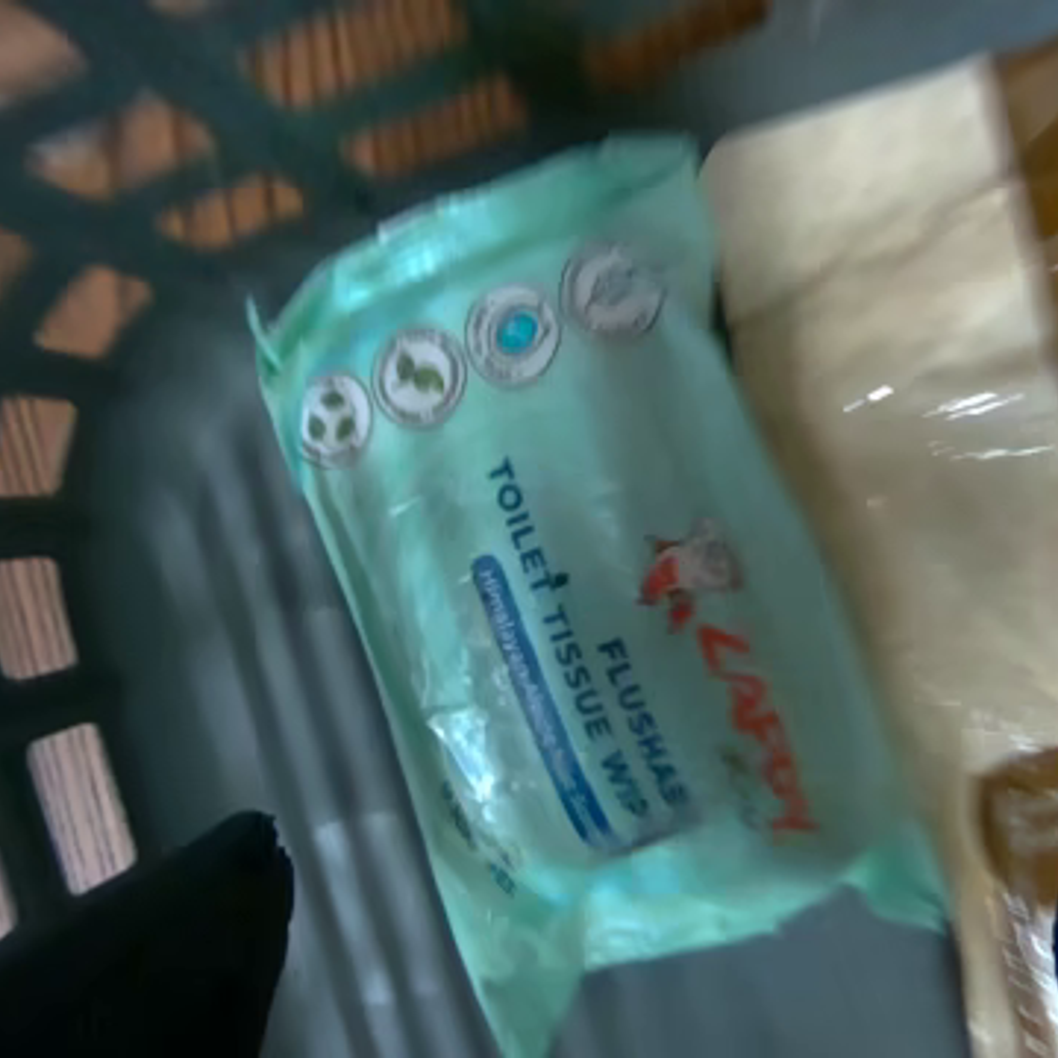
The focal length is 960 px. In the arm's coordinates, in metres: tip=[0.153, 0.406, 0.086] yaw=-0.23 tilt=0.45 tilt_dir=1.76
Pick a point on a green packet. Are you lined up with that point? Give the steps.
Green packet: pixel (653, 777)
Going straight down, the gripper lands at: (679, 766)
Offset right in the picture ≈ -0.004 m
Offset up in the picture ≈ -0.002 m
Picture right, in the arm's axes = (cos(yaw), sin(yaw)) = (cos(-0.23), sin(-0.23)) = (0.974, -0.228)
Picture up, in the arm's axes = (-sin(yaw), cos(yaw)) = (0.228, 0.974)
Move = offset right * picture right + offset up * picture up = -0.004 * (0.974, -0.228) + (-0.002) * (0.228, 0.974) = (-0.004, -0.001) m
Target = tip + move = (0.153, 0.406) + (-0.004, -0.001) = (0.149, 0.405) m
Length of the move = sqrt((-0.004)^2 + (-0.001)^2) = 0.004 m
Lined up (within 0.02 m)? 0.004 < 0.02, so yes
